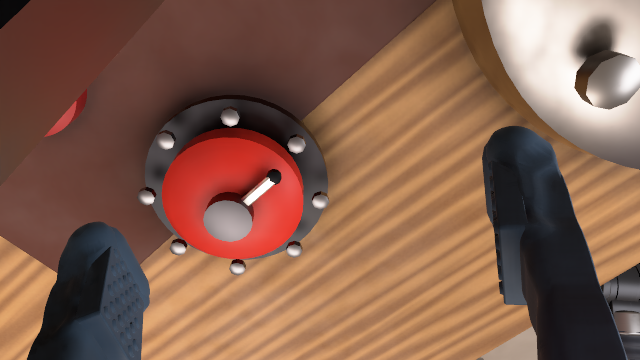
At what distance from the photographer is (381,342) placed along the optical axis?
14.65 inches

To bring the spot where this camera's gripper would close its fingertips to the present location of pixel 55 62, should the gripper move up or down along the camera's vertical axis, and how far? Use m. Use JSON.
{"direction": "up", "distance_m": 0.017}

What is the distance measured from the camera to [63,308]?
4.25 inches

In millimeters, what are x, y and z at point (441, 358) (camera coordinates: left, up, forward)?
(-99, -146, 382)

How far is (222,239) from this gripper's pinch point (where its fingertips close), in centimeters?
13.0

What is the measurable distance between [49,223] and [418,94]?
0.252m

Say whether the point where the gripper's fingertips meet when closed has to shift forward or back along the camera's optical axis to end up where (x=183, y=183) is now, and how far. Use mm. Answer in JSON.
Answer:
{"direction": "forward", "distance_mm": 117}

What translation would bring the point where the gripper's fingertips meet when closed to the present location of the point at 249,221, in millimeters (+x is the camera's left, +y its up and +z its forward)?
(33, -12, 114)

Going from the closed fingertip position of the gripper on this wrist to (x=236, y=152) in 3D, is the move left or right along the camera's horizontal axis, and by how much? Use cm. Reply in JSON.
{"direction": "left", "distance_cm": 4.0}

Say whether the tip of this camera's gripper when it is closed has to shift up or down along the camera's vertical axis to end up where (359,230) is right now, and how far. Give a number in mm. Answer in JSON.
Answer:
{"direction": "down", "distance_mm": 24}

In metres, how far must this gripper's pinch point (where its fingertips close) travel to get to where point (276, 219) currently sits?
0.130

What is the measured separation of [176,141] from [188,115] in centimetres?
1.8

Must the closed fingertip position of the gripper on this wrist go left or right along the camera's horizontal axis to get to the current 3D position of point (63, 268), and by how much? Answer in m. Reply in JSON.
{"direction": "left", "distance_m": 0.062}

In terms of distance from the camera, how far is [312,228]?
299 millimetres

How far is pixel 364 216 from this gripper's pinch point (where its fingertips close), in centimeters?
18.5

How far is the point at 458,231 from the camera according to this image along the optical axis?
32.5cm

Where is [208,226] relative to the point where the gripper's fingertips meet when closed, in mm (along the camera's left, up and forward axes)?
(55, -14, 114)

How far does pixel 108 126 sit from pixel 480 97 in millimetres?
223

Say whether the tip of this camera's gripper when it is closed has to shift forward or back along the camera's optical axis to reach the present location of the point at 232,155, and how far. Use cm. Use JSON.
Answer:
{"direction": "forward", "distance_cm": 11.1}

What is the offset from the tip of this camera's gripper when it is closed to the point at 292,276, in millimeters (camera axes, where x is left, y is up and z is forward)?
(16, -59, 204)
